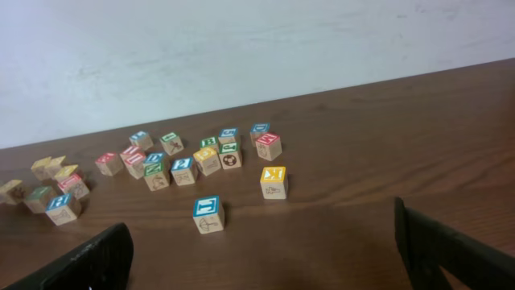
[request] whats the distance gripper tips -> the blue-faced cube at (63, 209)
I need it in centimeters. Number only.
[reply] 39.2
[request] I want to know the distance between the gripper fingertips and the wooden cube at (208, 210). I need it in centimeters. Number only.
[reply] 22.1
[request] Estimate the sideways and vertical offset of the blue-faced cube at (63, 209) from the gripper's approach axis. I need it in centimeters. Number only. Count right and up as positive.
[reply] -27.5, -16.7
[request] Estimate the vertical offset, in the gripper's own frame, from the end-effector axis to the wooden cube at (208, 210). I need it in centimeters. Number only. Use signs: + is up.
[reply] -12.6
